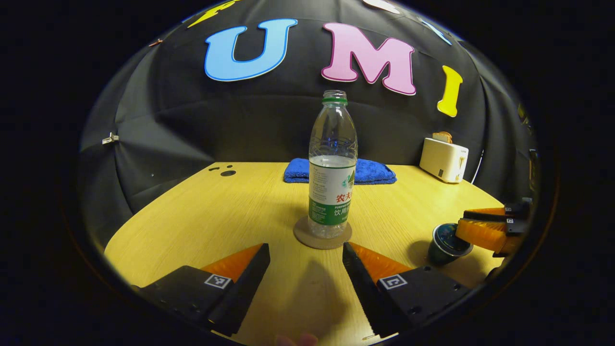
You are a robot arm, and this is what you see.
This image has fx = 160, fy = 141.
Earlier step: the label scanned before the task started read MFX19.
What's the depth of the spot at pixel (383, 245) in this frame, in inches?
7.6

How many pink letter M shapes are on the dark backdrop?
There is one pink letter M.

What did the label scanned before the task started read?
MFX19

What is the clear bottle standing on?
A round coaster

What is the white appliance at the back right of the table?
A toaster

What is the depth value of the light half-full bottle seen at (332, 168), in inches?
6.7

